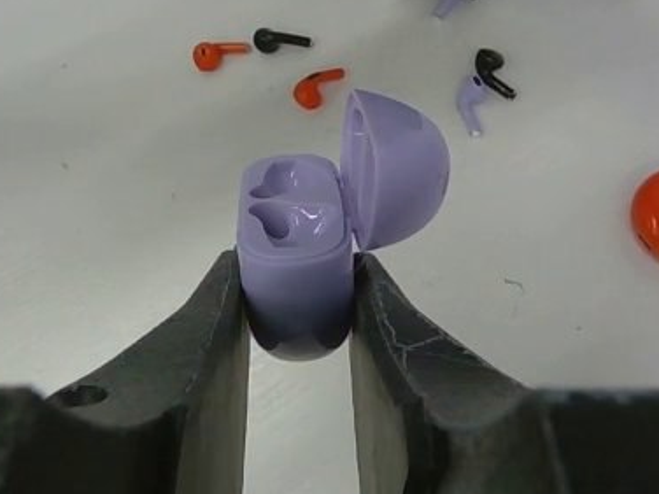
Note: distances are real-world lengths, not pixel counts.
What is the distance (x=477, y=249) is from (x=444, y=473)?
11.41 inches

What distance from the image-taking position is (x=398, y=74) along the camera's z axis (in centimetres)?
37.4

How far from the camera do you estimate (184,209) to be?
356 mm

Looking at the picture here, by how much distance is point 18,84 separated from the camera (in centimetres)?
39.4

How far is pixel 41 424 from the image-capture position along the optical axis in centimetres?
3.9

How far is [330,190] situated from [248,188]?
0.016 metres

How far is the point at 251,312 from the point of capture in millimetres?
123

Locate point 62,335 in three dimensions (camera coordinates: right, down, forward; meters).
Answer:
(-0.132, 0.043, 0.338)

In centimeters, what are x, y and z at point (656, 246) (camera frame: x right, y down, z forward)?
(14.9, -0.1, 31.6)

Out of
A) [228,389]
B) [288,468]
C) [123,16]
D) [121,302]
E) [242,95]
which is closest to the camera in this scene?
[228,389]

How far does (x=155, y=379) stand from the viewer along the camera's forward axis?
8.3 cm

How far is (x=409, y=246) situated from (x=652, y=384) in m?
0.123

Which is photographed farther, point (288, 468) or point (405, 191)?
point (288, 468)

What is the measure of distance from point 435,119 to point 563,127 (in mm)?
66

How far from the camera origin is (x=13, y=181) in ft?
1.218

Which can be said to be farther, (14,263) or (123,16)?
(123,16)

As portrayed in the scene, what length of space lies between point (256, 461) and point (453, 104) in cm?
20.5

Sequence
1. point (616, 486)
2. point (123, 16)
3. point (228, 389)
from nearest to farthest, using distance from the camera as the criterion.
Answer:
point (616, 486), point (228, 389), point (123, 16)

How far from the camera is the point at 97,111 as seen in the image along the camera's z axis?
38.2cm

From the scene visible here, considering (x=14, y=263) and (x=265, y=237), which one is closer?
(x=265, y=237)

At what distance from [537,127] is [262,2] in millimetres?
176

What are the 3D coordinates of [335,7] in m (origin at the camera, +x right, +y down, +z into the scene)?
(0.003, -0.141, 0.394)

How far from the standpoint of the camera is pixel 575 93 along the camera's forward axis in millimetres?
360
